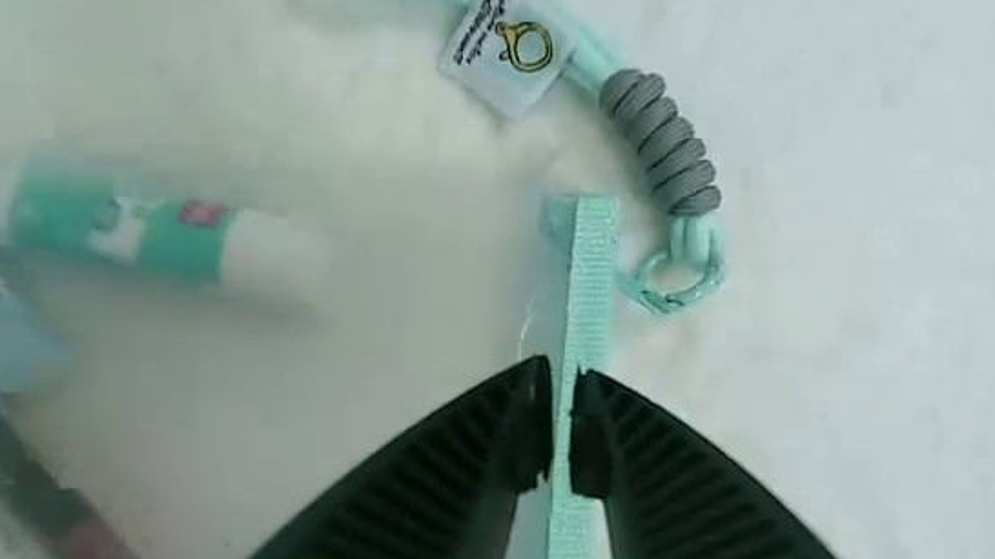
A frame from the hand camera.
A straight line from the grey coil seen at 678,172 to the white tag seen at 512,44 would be 6 cm long.
